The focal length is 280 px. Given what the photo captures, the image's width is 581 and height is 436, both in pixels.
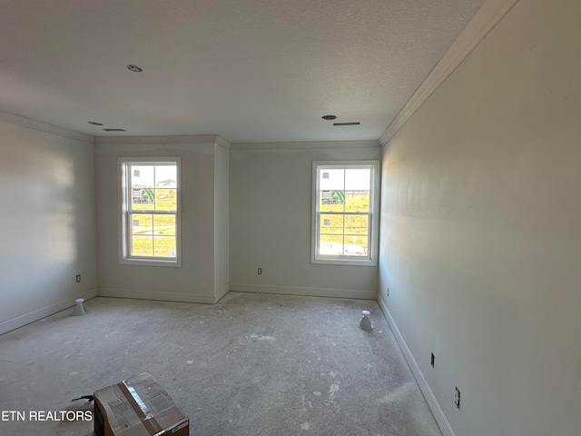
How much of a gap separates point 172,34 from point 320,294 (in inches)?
154

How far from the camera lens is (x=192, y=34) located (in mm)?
1594

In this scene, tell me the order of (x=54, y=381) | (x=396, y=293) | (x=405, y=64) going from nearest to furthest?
(x=405, y=64) < (x=54, y=381) < (x=396, y=293)

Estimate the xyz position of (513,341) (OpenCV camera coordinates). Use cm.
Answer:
(92, 51, 117)

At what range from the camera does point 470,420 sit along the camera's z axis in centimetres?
149

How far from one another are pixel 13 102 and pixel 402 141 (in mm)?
3951

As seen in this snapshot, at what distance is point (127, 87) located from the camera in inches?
93.0

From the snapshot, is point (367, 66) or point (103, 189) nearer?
point (367, 66)

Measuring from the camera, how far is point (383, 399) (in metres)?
2.17

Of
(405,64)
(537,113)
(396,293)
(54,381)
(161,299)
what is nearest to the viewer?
(537,113)

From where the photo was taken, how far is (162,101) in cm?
269

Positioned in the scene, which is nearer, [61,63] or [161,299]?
[61,63]

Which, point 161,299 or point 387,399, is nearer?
point 387,399

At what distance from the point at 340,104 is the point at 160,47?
62.9 inches

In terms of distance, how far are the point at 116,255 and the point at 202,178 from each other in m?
1.85

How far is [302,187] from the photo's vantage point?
455 centimetres

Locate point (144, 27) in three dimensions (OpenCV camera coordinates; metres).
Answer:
(-0.78, -1.02, 1.53)

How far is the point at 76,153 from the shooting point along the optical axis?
13.4 feet

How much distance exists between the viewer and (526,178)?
1102mm

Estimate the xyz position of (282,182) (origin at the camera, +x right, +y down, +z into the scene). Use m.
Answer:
(-0.12, -0.58, 4.59)

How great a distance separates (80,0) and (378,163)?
382 centimetres

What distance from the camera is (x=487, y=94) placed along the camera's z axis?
54.8 inches

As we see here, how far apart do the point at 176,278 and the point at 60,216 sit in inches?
68.4
